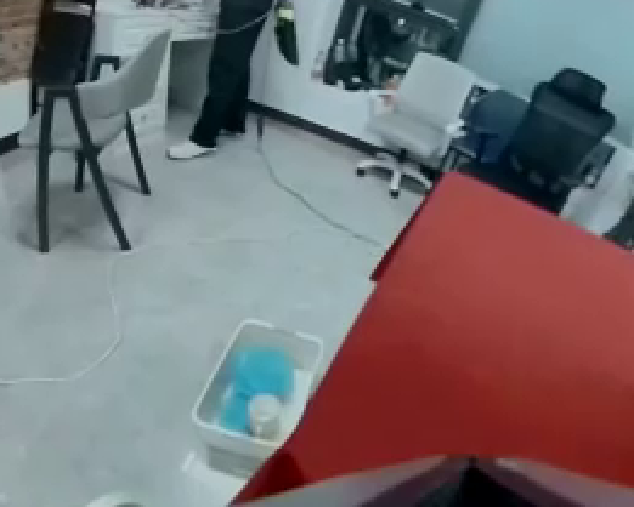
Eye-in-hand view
What is the depth value of the white tub at 253,384 in feet?
3.4 ft
Which is farther from the spot the photo was taken from, pixel 307,355 or pixel 499,183?
pixel 499,183
what is distance between pixel 591,335 and pixel 409,44
(Unit: feet)
9.6 ft
Which of pixel 542,120 and pixel 591,335 is at the front, depth-wise?
pixel 591,335
